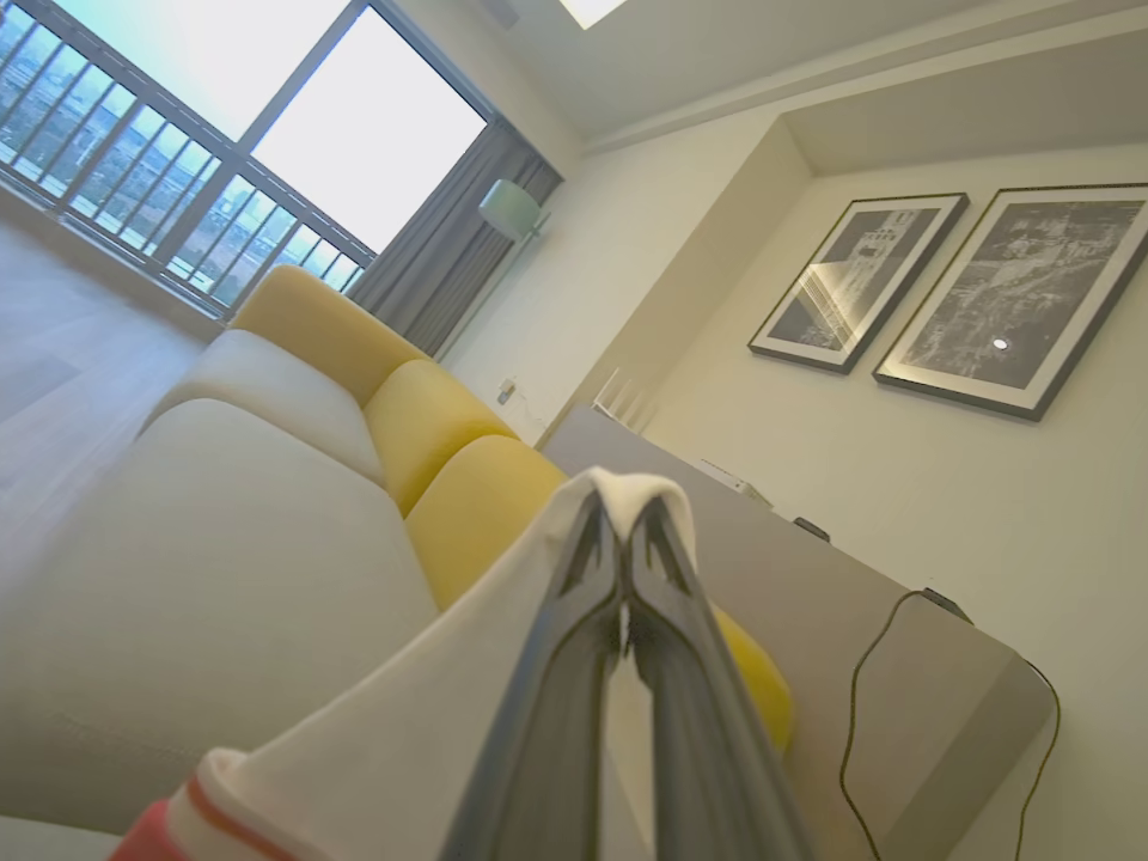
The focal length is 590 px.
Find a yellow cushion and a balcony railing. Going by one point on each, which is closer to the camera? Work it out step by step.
Yellow cushion: pixel (423, 414), depth ≈ 197.5 cm
Balcony railing: pixel (99, 145), depth ≈ 284.6 cm
Compare the depths: 197.5 < 284.6
Answer: yellow cushion
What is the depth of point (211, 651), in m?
0.588
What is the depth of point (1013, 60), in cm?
145.5
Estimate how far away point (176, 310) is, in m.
3.083
